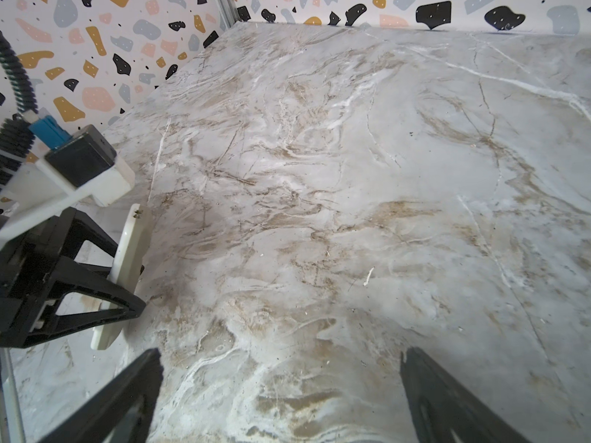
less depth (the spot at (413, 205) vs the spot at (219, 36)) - The spot at (413, 205)
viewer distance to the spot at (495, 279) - 208 mm
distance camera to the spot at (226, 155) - 373 mm
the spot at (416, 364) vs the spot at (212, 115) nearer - The spot at (416, 364)
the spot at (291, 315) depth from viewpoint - 229 mm
